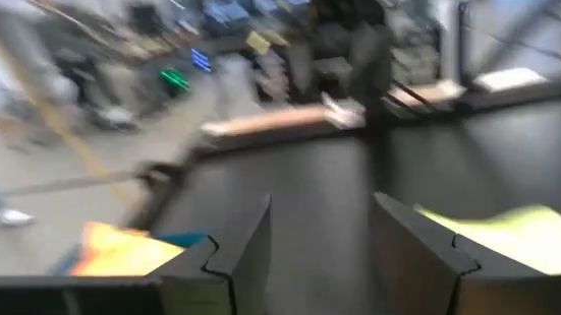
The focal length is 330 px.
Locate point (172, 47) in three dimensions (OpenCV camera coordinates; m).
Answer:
(-1.403, -1.440, 4.301)

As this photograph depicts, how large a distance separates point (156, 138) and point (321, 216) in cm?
344.2

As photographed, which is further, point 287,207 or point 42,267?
point 42,267

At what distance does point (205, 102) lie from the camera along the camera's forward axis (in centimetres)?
441.3

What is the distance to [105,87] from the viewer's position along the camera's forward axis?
13.749ft

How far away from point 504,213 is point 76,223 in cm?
260.9

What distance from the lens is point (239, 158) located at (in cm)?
63.1

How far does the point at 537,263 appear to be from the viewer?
0.897 ft

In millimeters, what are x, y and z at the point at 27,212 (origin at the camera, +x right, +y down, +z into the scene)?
(-1988, 437, 2643)

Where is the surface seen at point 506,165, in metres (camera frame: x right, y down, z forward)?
(0.294, 0.010, 0.415)

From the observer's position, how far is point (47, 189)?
9.833 ft

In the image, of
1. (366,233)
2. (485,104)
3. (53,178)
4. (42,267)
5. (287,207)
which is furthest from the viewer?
(53,178)

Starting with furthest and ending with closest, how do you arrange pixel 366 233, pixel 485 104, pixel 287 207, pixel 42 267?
pixel 42 267
pixel 485 104
pixel 287 207
pixel 366 233

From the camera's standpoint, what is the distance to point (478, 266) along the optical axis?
59 millimetres

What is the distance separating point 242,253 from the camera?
0.067 metres

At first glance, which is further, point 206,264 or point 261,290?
point 261,290

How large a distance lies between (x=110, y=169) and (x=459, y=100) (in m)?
3.127

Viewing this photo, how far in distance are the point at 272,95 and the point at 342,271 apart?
0.191 metres

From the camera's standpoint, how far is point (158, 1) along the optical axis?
4080 mm

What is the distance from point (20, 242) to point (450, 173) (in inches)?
107.55

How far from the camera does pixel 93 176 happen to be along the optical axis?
2993 mm

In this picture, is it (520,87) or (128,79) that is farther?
(128,79)

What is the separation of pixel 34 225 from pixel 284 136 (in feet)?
8.487
